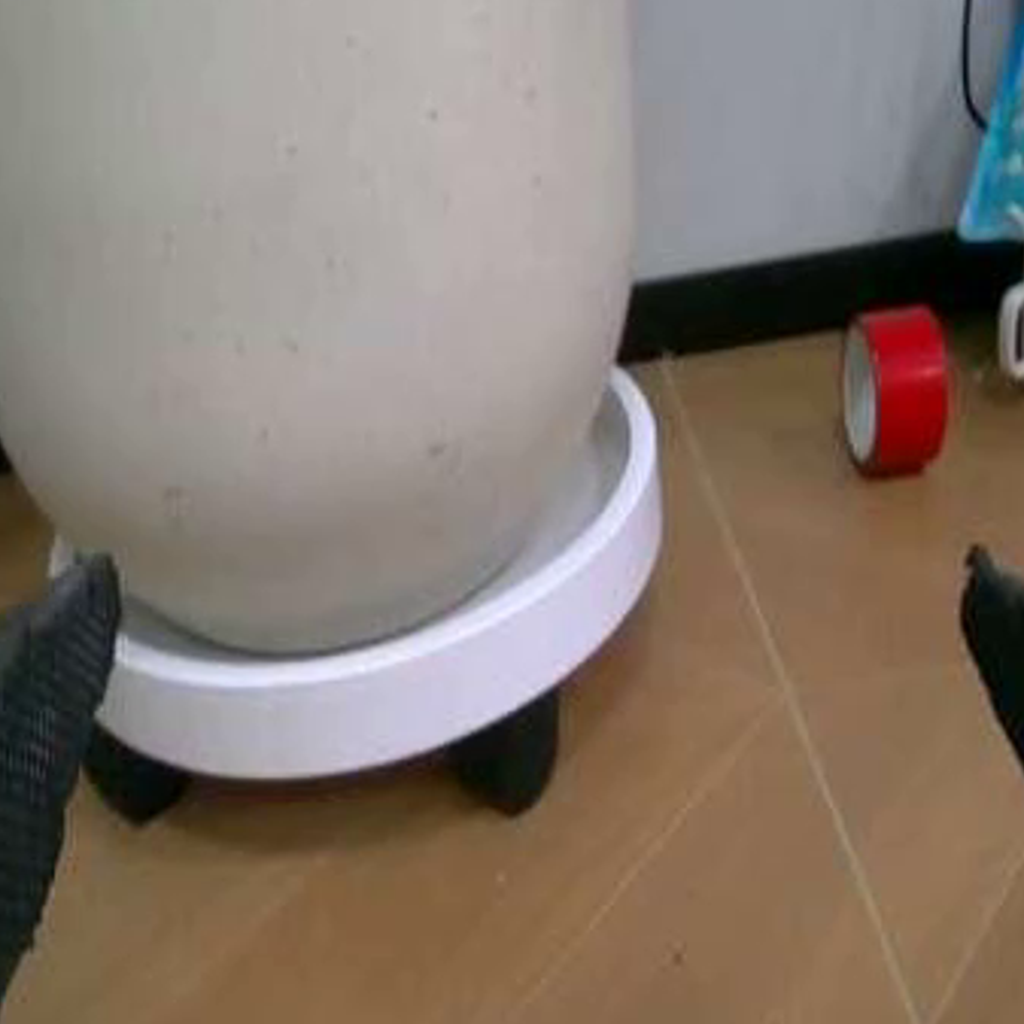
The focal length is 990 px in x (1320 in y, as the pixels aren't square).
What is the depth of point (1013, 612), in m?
0.114
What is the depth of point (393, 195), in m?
0.417
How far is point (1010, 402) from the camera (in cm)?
80.7
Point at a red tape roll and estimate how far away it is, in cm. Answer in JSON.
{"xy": [891, 353], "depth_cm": 71.5}
